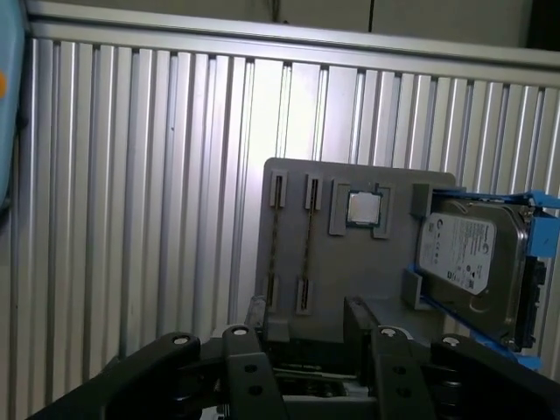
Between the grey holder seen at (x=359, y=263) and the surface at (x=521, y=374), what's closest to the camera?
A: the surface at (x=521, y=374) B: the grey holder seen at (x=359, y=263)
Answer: A
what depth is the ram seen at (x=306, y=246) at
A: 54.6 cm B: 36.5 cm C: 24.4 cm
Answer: B
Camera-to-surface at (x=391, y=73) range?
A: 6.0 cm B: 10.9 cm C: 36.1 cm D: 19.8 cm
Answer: C
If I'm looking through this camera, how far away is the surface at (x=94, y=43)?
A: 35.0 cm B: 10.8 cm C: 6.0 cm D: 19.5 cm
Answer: A
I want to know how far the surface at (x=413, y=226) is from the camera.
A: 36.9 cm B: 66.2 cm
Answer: A
